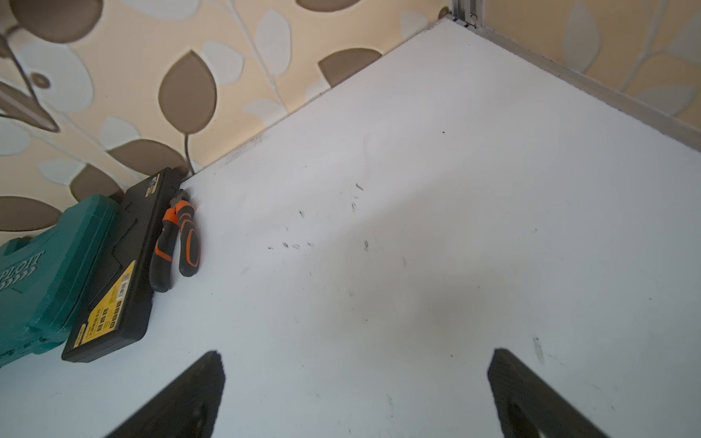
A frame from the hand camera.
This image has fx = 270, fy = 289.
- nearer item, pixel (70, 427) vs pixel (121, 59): pixel (70, 427)
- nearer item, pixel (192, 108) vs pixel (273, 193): pixel (273, 193)
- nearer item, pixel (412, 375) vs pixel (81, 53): pixel (412, 375)
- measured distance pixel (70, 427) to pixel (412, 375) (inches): 14.0
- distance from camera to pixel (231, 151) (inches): 17.9
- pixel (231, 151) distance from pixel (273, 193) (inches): 6.7
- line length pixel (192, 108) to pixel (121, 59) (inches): 3.5
